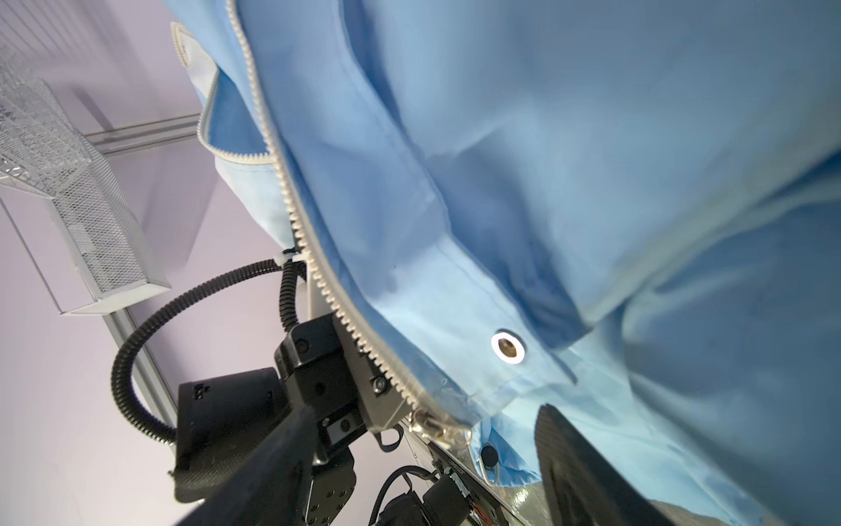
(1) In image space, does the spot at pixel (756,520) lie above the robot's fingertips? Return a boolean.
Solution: False.
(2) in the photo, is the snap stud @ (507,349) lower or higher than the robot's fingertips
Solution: The snap stud @ (507,349) is higher in the photo.
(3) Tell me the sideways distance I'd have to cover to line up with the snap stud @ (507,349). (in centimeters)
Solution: The left-right offset of the snap stud @ (507,349) with respect to the end effector is 3 centimeters right.
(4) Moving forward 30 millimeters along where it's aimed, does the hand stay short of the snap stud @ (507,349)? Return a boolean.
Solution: false
